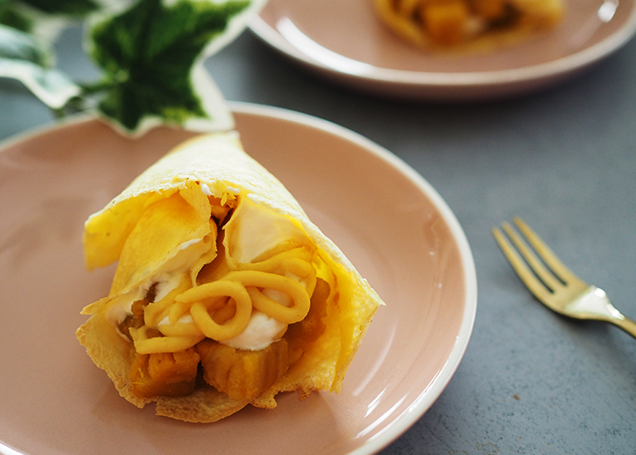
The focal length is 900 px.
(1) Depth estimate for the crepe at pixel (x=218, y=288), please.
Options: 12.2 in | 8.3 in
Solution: 12.2 in
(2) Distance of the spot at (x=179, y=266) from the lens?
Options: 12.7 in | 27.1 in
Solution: 12.7 in
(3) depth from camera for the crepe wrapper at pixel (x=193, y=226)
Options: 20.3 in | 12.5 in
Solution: 12.5 in
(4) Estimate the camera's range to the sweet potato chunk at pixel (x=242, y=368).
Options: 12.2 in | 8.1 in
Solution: 12.2 in
